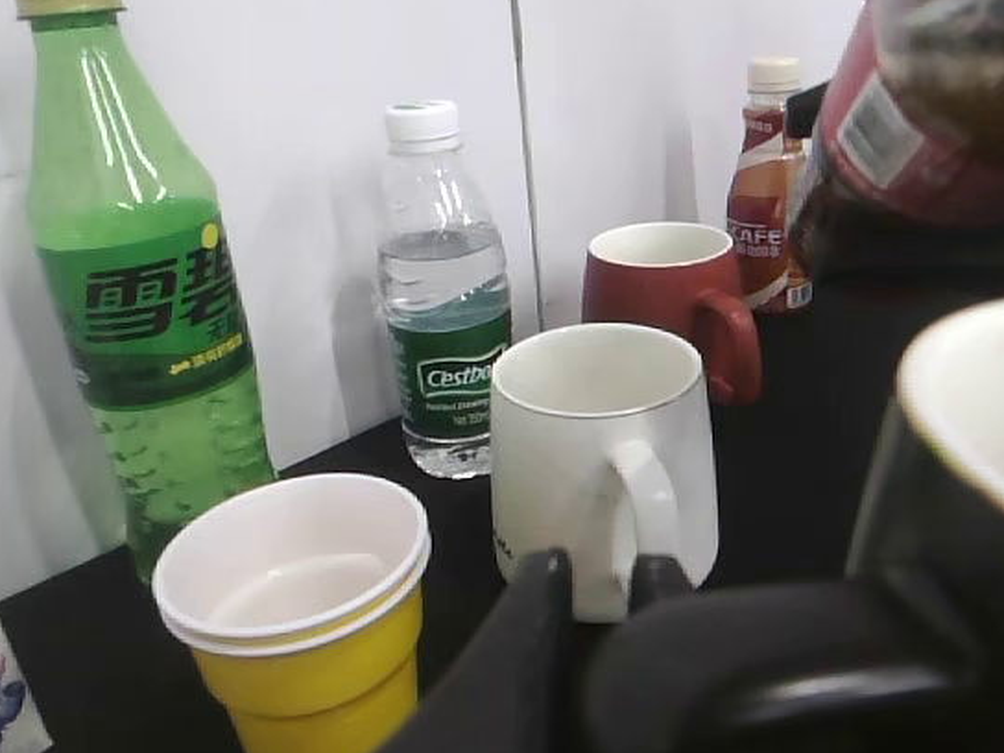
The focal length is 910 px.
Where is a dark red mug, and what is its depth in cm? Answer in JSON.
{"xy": [670, 298], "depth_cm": 45.3}
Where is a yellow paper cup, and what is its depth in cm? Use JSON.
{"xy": [310, 645], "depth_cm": 22.4}
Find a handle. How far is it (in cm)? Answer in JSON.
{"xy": [783, 693], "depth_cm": 7.0}
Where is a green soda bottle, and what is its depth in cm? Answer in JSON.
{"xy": [135, 277], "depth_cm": 29.8}
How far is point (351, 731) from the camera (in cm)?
24.5
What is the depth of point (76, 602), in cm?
36.2
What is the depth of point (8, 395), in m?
0.353
